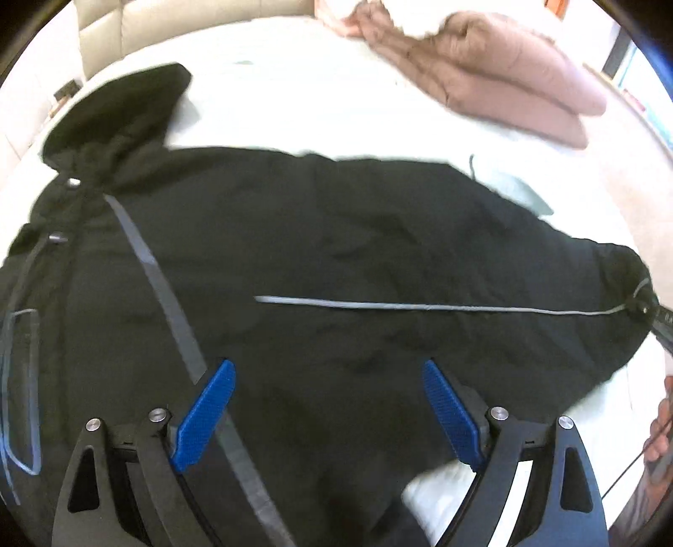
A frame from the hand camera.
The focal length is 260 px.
pixel of the black hooded jacket = x=336, y=261
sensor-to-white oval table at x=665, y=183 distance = White oval table not visible.
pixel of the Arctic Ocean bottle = Not in view.
